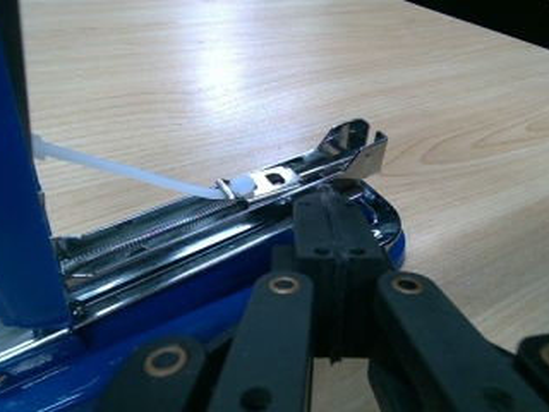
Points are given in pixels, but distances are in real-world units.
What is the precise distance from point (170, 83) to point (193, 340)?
217 millimetres

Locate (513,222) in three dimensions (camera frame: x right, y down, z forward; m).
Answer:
(0.100, 0.007, 0.152)

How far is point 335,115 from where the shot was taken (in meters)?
0.219

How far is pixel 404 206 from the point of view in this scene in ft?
0.514

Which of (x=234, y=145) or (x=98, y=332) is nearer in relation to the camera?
(x=98, y=332)

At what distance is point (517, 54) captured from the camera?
33.2cm

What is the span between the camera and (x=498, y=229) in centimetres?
14.8

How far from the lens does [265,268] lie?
3.70 inches

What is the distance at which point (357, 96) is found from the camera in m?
0.240

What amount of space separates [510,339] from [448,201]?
68 millimetres

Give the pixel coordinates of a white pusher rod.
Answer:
(119, 170)

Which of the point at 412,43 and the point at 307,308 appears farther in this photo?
the point at 412,43

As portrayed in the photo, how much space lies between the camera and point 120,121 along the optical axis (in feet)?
0.662

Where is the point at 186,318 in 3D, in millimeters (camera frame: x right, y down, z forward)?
(-20, 26, 86)

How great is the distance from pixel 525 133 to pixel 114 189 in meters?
0.225

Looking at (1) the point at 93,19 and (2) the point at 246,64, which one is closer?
(2) the point at 246,64

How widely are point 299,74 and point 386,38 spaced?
135 mm

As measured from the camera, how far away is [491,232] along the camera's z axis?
5.79 inches
